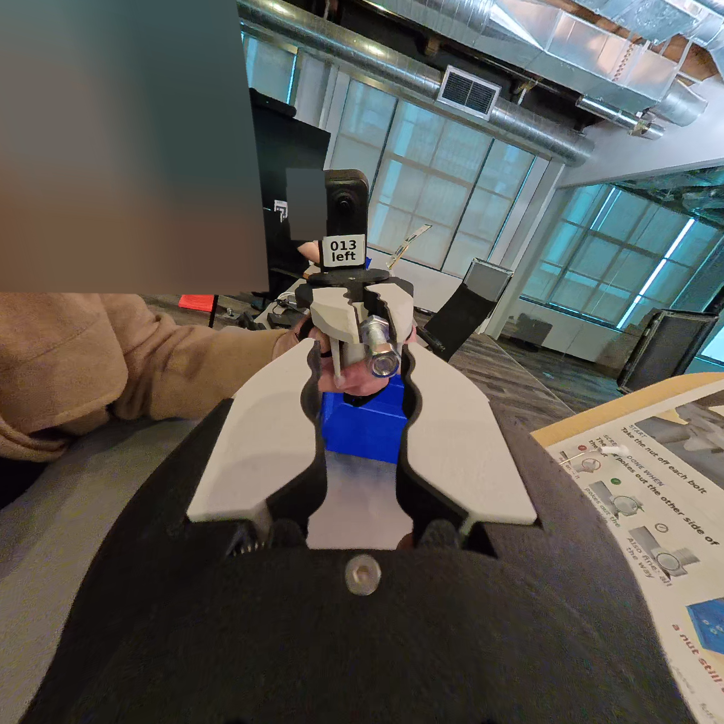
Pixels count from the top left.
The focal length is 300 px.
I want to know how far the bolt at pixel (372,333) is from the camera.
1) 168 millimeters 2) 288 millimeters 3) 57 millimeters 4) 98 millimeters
1
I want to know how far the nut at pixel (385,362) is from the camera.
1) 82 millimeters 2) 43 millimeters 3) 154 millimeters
3
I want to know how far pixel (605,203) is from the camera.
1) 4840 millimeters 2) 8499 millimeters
1
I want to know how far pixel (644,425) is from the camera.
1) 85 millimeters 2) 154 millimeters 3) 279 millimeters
3
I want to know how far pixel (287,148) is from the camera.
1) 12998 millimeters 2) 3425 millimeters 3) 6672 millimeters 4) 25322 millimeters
2
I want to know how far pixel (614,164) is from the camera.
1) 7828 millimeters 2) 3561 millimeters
2
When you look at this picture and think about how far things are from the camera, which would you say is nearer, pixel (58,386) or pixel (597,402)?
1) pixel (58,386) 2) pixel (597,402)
1
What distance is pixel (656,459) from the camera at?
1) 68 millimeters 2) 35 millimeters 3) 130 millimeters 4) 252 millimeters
4
